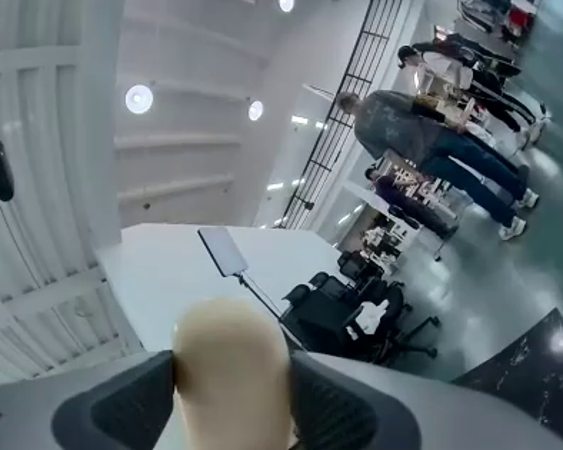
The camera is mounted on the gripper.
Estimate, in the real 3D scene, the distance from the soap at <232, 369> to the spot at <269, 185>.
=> 25.6 feet
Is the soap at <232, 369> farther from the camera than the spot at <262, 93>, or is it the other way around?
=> the spot at <262, 93>
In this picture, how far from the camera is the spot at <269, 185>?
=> 25.4 feet
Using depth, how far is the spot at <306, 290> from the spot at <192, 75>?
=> 17.9 feet
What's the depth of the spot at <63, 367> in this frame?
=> 5.7 feet
